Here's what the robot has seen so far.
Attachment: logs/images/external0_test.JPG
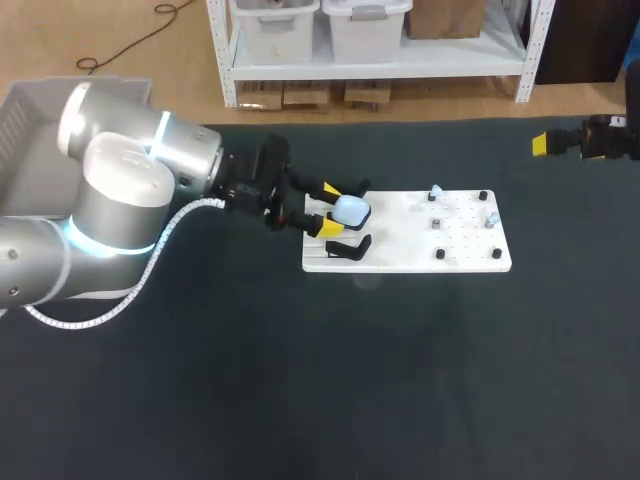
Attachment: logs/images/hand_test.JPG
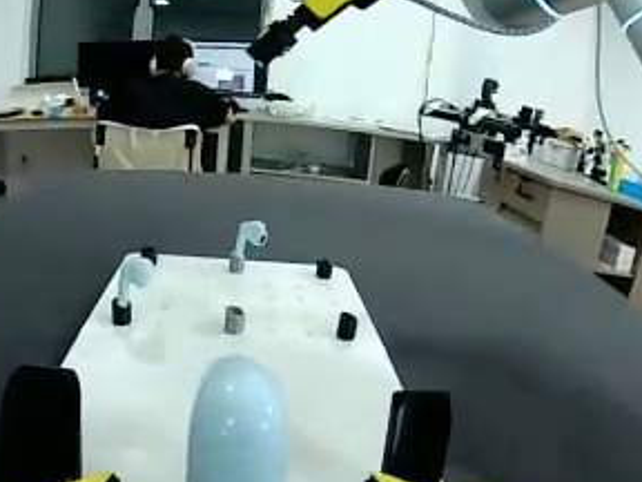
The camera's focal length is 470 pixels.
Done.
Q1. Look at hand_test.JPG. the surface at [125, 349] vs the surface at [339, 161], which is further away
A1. surface at [339, 161]

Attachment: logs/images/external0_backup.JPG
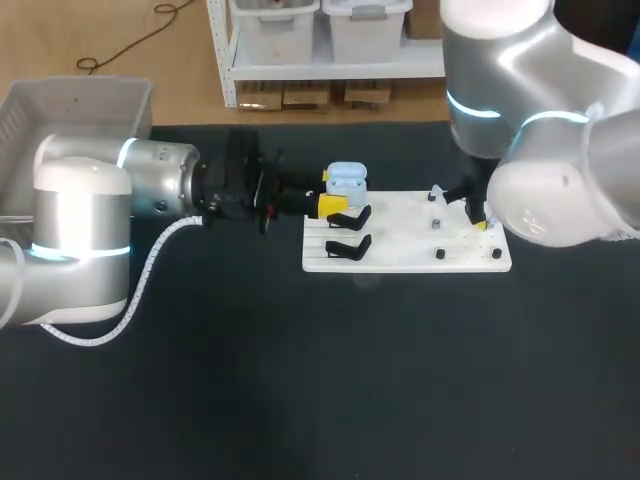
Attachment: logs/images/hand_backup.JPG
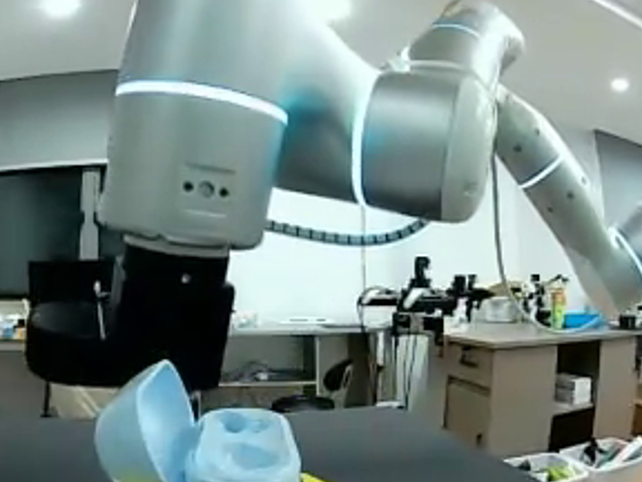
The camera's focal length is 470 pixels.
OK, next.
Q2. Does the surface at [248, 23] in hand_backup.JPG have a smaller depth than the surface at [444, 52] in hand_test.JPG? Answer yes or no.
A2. Yes.

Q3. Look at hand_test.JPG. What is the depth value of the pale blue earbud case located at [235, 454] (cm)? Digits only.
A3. 8.9

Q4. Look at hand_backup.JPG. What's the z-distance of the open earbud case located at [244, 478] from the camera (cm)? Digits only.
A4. 8.9

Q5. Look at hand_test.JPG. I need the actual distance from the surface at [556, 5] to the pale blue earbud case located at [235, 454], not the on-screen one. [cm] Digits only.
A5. 48.7

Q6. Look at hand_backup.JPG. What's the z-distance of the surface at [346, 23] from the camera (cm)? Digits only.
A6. 252.5

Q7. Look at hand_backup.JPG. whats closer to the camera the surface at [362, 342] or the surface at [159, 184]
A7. surface at [159, 184]

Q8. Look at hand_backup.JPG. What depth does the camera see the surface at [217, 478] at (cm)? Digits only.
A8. 8.8

